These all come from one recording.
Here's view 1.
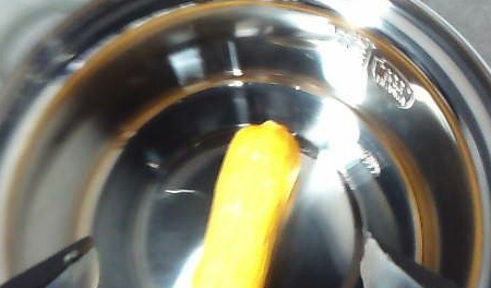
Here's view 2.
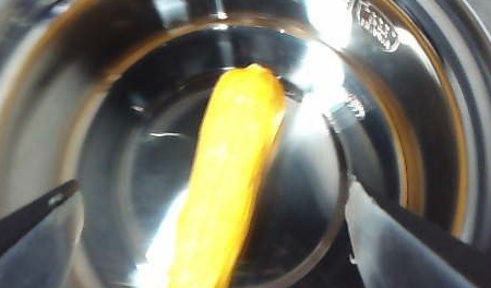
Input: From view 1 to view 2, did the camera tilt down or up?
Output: Down.
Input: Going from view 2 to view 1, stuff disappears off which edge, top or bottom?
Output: Bottom.
